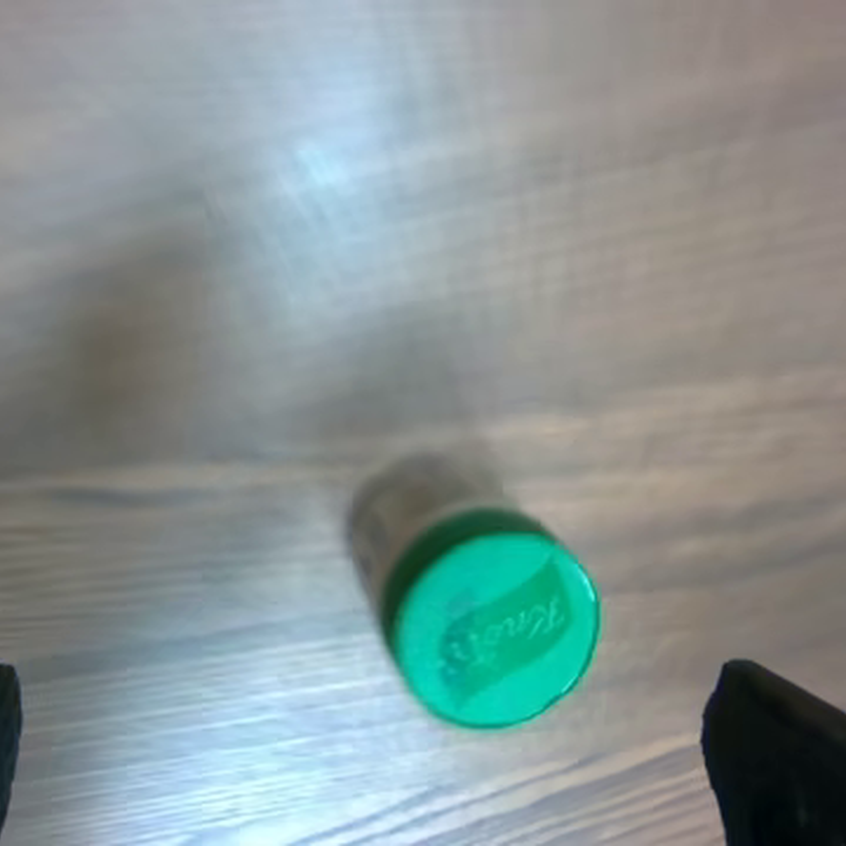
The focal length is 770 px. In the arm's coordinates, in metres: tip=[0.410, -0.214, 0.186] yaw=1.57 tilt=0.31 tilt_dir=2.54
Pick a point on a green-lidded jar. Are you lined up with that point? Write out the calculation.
Green-lidded jar: at (475, 579)
Going straight down, the gripper lands at: (258, 411)
Gap right in the image ≈ 0.057 m
Gap up in the image ≈ -0.035 m
Image right, in the arm's axes = (cos(yaw), sin(yaw)) = (cos(1.57), sin(1.57)) = (0.001, 1.000)
Image up, in the arm's axes = (-sin(yaw), cos(yaw)) = (-1.000, 0.001)
Move = gap right · image right + gap up · image up = 0.057 · (0.001, 1.000) + (-0.035) · (-1.000, 0.001) = (0.035, 0.057) m
New position = tip + move = (0.410, -0.214) + (0.035, 0.057) = (0.445, -0.157) m
Distance to move = √(0.035² + 0.057²) = 0.067 m
Lined up (within 0.02 m)? 0.067 ≥ 0.02, so no
